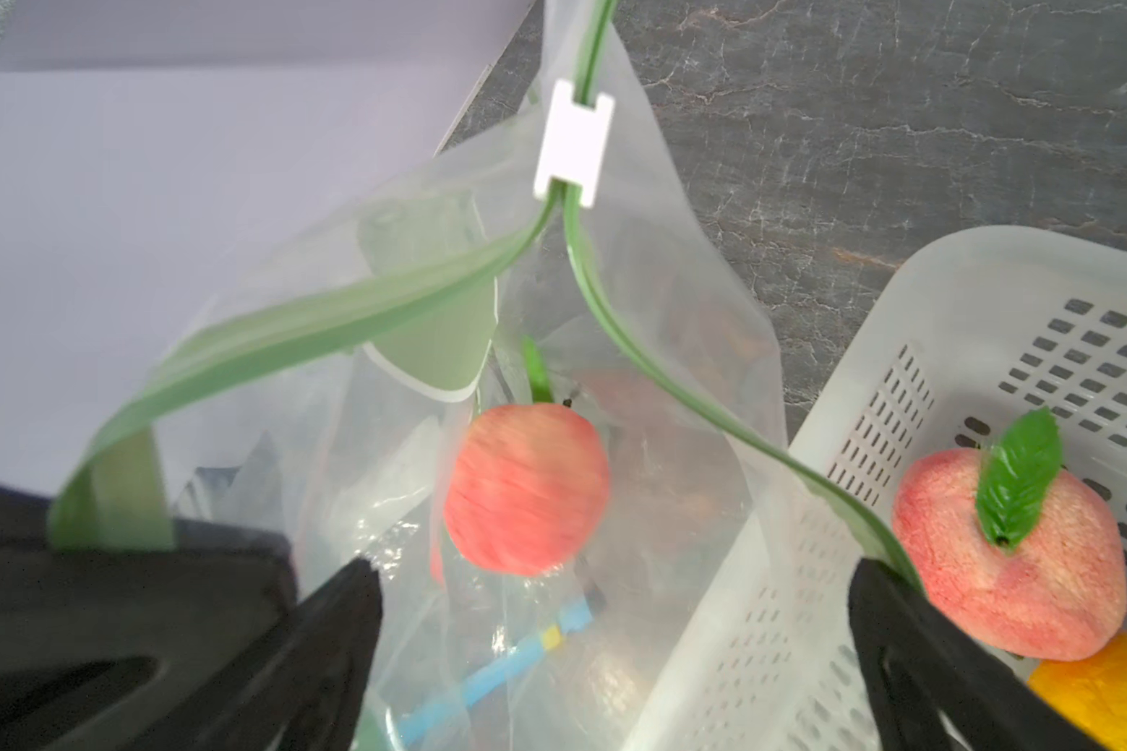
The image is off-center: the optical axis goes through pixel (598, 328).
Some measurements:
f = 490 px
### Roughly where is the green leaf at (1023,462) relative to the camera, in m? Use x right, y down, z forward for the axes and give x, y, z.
(0.152, 0.050, 0.178)

